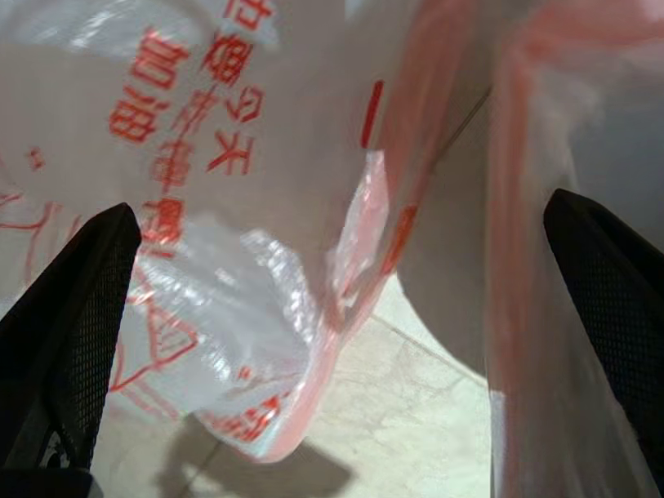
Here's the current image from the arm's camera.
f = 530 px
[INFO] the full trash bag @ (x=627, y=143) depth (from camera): 0.287 m
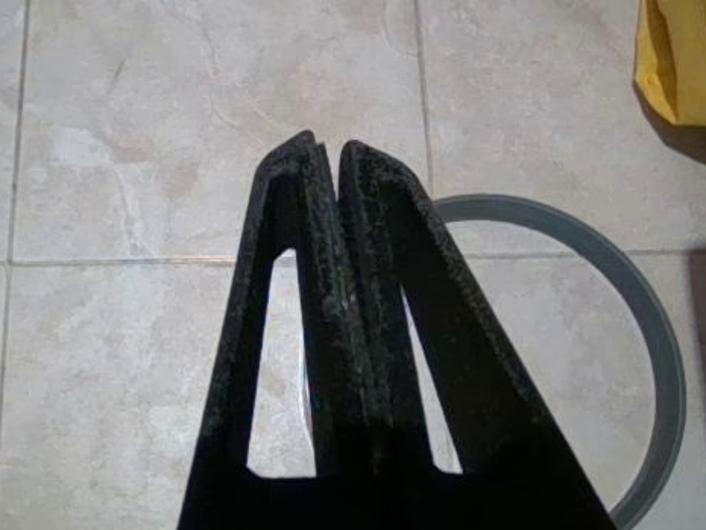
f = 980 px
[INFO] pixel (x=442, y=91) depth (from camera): 0.739 m
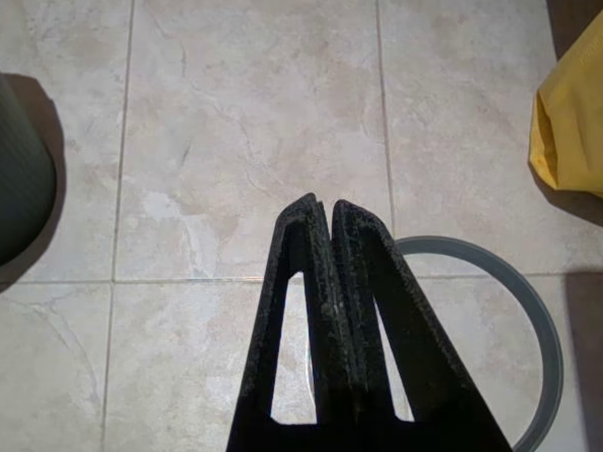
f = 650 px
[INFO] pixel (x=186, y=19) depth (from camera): 0.797 m
